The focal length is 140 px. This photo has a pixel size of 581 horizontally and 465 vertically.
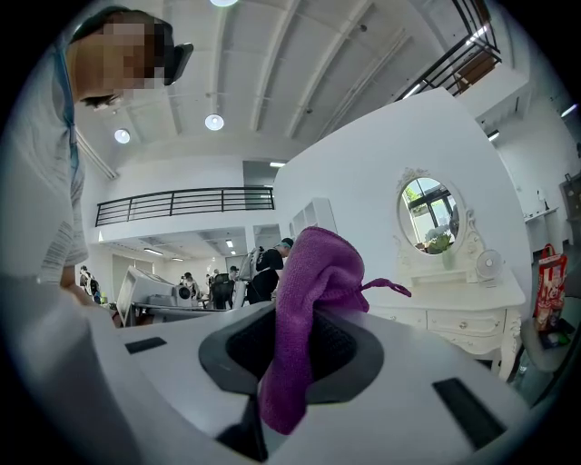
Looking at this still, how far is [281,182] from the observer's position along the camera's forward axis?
3438 millimetres

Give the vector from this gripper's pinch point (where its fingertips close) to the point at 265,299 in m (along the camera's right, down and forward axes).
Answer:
(-0.282, 0.686, 1.301)

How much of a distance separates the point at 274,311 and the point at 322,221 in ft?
5.391

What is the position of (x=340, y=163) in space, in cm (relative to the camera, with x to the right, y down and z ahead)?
(58.9, -83.2, 148.4)

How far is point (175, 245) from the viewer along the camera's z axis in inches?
157.03

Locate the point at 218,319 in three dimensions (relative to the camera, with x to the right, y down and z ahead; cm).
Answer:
(-4.3, 5.1, 6.6)

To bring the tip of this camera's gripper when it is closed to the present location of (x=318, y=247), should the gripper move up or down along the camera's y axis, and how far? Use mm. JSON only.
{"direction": "up", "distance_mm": 41}

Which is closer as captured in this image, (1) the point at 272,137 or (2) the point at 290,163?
(2) the point at 290,163

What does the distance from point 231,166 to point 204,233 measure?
2.361 metres

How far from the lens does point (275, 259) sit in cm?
145.2

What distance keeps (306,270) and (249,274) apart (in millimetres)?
1554

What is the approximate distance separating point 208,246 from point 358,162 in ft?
17.609

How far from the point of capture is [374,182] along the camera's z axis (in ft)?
3.619

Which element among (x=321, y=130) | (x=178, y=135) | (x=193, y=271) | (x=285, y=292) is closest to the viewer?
(x=285, y=292)

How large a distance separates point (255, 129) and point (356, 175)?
15.592 ft

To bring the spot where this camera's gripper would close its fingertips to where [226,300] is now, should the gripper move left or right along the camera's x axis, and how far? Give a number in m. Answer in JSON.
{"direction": "left", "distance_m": 1.059}

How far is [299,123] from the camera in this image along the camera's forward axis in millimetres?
4221

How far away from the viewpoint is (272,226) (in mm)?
4014

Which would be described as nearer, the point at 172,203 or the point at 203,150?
the point at 172,203

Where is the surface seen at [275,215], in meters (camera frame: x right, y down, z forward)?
(-0.484, -0.500, 4.044)

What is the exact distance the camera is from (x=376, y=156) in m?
1.037

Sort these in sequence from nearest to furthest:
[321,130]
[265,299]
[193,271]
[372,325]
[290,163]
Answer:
[372,325] < [265,299] < [290,163] < [321,130] < [193,271]

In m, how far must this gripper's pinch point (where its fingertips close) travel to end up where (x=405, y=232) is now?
1.210

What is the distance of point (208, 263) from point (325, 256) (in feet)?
21.796

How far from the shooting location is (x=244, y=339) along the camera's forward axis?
6.1 centimetres

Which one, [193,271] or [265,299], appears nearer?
[265,299]

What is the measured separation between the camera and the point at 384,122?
2.877ft
